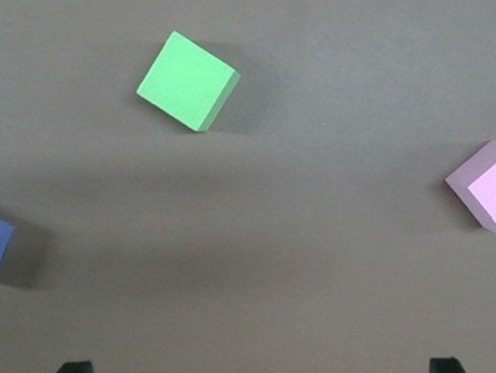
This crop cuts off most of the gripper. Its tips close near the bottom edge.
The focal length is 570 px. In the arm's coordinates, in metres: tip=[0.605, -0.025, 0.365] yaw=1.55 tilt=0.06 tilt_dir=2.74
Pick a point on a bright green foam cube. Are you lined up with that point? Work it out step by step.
Bright green foam cube: pixel (188, 82)
Going straight down, the gripper lands at: (277, 200)
Offset right in the picture ≈ -0.071 m
Offset up in the picture ≈ 0.106 m
Picture right, in the arm's axes = (cos(yaw), sin(yaw)) = (cos(1.55), sin(1.55)) = (0.021, 1.000)
Picture up, in the arm's axes = (-sin(yaw), cos(yaw)) = (-1.000, 0.021)
Move = offset right * picture right + offset up * picture up = -0.071 * (0.021, 1.000) + 0.106 * (-1.000, 0.021) = (-0.107, -0.069) m
Goal = tip + move = (0.605, -0.025) + (-0.107, -0.069) = (0.498, -0.094) m
Length of the move = sqrt((-0.107)^2 + (-0.069)^2) = 0.127 m
Lined up (within 0.02 m)? 0.127 >= 0.02, so no
